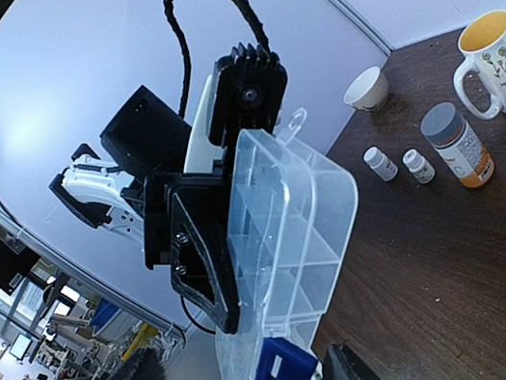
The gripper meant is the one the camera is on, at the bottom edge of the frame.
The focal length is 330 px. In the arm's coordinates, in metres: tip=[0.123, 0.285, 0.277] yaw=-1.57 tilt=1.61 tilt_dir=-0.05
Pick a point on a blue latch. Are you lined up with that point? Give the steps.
Blue latch: at (284, 371)
Where the gripper would land if it went straight down: (269, 379)
Error right in the image ~ 0.007 m
Error up in the image ~ -0.001 m
Image right, in the arm's axes = (cos(yaw), sin(yaw)) = (cos(-1.57), sin(-1.57)) = (0.001, -1.000)
Image up, in the arm's axes = (-sin(yaw), cos(yaw)) = (1.000, 0.001)
Move = error right * image right + error up * image up = 0.007 * (0.001, -1.000) + (-0.001) * (1.000, 0.001) = (-0.001, -0.007) m
Target = tip + move = (0.123, 0.285) + (-0.001, -0.007) = (0.122, 0.278) m
Distance to move = sqrt((-0.001)**2 + (-0.007)**2) = 0.007 m
Lined up (within 0.02 m)? 0.007 < 0.02, so yes
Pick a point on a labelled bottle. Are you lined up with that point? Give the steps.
Labelled bottle: at (445, 129)
Where the gripper would land if it went straight down: (269, 379)
Error right in the image ~ 0.171 m
Error up in the image ~ 0.240 m
Image right, in the arm's axes = (cos(yaw), sin(yaw)) = (cos(-1.57), sin(-1.57)) = (0.001, -1.000)
Image up, in the arm's axes = (-sin(yaw), cos(yaw)) = (1.000, 0.001)
Move = error right * image right + error up * image up = 0.171 * (0.001, -1.000) + 0.240 * (1.000, 0.001) = (0.240, -0.171) m
Target = tip + move = (0.123, 0.285) + (0.240, -0.171) = (0.363, 0.114) m
Distance to move = sqrt(0.240**2 + (-0.171)**2) = 0.295 m
Lined up (within 0.02 m)? 0.295 >= 0.02, so no
